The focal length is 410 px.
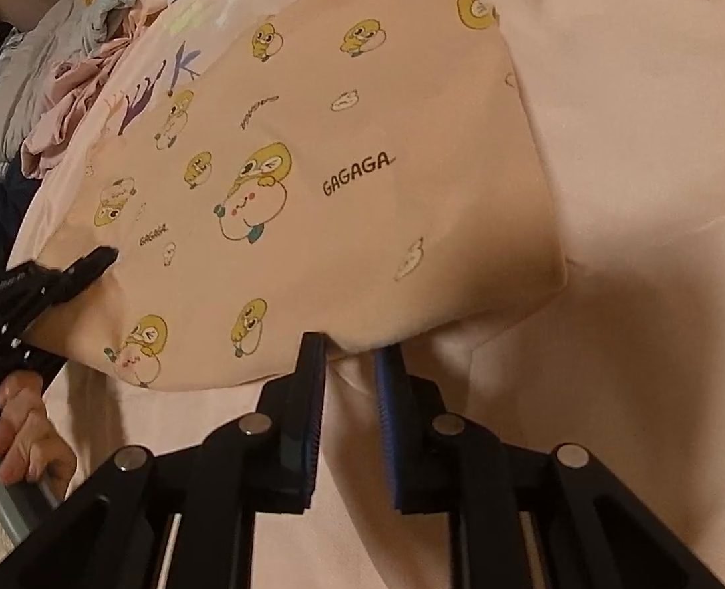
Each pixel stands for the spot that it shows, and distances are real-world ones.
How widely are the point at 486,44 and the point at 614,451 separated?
0.156 meters

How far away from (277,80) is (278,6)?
0.116m

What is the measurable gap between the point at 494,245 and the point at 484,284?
0.012 metres

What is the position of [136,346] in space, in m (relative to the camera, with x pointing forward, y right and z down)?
(0.199, -0.123, 0.031)

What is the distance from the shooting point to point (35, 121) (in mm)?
582

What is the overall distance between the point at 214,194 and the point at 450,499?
0.600ft

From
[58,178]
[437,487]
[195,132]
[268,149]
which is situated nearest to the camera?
[437,487]

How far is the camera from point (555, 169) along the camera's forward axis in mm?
122

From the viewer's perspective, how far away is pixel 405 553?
0.385 ft

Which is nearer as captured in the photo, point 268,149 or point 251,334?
point 251,334

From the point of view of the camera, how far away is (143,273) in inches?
8.46

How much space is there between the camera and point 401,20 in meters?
0.160

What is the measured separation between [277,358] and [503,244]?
0.090 metres

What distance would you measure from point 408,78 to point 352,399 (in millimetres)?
129

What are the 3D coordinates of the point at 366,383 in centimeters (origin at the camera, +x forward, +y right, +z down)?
(14.2, 0.2, 3.1)

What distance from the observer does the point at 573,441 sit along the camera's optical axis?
10.1 centimetres

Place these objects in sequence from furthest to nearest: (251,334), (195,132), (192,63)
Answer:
(192,63) > (195,132) > (251,334)

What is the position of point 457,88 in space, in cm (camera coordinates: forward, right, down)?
(14.1, 3.8, -7.9)

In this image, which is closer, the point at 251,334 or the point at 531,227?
the point at 531,227

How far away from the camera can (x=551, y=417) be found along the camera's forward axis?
10.7 centimetres

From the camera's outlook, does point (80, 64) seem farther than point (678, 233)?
Yes

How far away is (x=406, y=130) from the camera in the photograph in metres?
0.148

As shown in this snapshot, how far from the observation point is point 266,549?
0.473 ft
